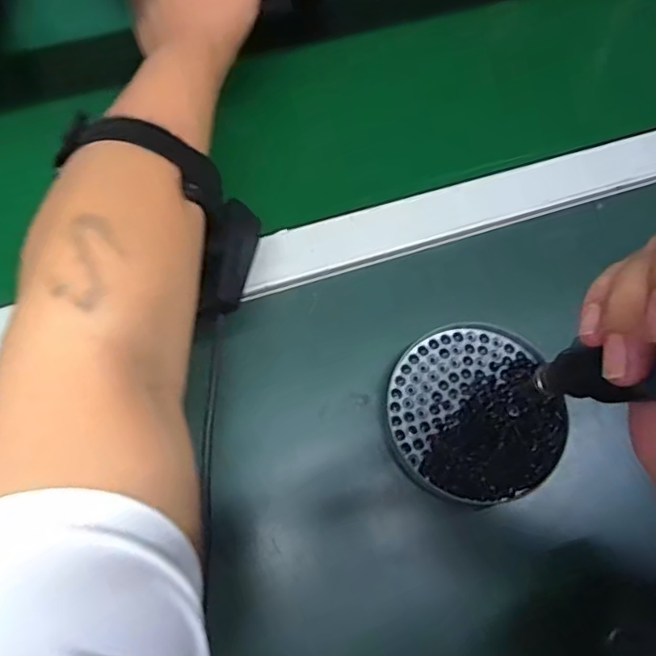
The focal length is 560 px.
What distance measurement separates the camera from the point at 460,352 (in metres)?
0.378

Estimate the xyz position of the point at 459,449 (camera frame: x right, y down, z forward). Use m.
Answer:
(0.083, 0.077, 0.354)

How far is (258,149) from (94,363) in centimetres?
99.6

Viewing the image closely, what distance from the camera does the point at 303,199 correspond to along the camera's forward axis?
1.157m

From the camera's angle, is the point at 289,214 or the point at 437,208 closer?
the point at 437,208

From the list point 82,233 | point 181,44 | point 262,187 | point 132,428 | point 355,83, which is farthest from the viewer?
point 262,187

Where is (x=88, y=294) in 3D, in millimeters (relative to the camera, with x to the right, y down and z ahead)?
(-89, -12, 208)

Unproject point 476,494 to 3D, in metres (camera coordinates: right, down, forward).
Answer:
(0.090, 0.101, 0.341)

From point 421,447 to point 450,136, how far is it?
0.776 m

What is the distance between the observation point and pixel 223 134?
1.094m

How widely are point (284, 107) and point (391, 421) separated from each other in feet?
2.874

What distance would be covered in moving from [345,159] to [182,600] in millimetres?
1012

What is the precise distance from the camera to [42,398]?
18.8 cm

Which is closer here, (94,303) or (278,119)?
(94,303)

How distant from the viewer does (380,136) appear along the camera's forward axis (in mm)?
1053

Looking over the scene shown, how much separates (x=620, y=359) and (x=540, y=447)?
7.99 inches

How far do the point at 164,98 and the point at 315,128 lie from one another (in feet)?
2.700

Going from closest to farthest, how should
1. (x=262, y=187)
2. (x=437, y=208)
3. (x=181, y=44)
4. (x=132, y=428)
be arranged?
(x=132, y=428)
(x=181, y=44)
(x=437, y=208)
(x=262, y=187)

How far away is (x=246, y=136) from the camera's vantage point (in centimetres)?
110.1

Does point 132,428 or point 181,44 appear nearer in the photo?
point 132,428

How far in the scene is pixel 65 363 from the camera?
0.195m

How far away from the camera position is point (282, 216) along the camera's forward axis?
117.7 centimetres

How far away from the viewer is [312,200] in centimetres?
115.4
